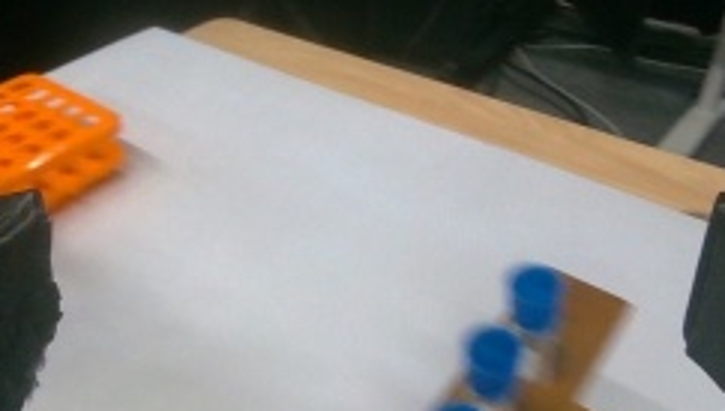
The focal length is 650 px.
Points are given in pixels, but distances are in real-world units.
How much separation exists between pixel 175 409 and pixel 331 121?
27.7 cm

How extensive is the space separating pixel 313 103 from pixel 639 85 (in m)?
1.55

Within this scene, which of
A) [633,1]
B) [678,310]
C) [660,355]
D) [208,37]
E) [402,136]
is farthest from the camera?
[633,1]

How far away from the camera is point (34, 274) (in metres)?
0.08

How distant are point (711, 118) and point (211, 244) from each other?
5.166 feet

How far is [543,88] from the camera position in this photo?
6.051ft

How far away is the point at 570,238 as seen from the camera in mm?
411

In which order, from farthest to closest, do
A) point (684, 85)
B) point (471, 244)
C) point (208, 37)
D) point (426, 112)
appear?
point (684, 85) > point (208, 37) > point (426, 112) > point (471, 244)

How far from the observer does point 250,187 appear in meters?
0.45

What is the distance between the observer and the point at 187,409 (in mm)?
312

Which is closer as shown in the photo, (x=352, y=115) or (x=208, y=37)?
(x=352, y=115)

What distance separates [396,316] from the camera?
0.36m

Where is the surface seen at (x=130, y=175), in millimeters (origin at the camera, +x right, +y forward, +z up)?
(-171, 466, 22)

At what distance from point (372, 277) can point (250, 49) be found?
37.5 cm

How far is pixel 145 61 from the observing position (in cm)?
61.5

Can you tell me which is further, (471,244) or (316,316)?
(471,244)

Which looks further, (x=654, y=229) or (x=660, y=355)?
(x=654, y=229)

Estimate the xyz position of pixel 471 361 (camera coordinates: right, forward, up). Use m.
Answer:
(0.029, 0.184, -0.042)

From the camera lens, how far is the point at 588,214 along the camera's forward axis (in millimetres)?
430

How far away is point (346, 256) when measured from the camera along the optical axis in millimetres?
399

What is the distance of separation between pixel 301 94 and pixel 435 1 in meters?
1.17

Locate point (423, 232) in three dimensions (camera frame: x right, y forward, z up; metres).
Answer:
(0.037, 0.416, -0.016)

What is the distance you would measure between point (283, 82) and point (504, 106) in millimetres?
195
